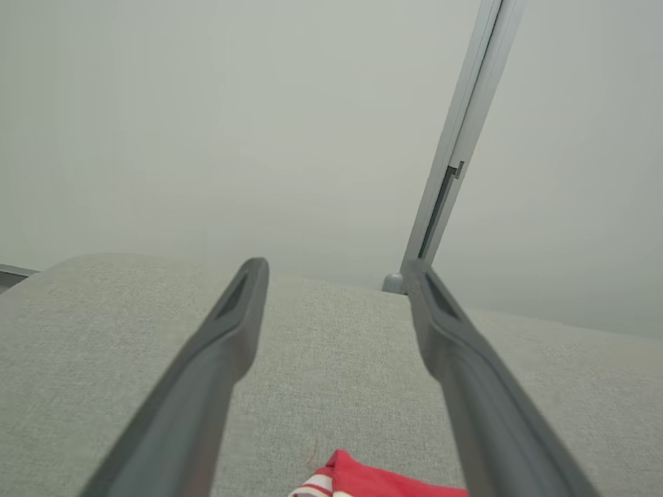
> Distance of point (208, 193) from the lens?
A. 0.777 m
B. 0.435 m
A
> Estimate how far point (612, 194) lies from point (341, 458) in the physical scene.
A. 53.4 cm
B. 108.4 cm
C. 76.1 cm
C
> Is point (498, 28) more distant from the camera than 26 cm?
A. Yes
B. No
A
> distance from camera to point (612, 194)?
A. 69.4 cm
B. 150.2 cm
A
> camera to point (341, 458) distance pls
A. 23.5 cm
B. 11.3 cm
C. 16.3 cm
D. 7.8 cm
A
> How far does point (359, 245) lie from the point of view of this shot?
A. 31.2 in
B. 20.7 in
A
